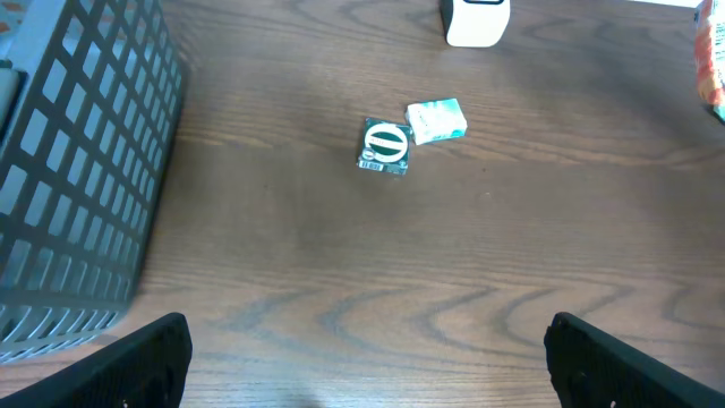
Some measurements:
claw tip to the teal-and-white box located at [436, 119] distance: 435mm
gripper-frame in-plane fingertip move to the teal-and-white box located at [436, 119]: right by 94mm, down by 42mm
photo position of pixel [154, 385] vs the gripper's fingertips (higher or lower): lower
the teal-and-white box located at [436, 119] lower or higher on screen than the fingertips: higher
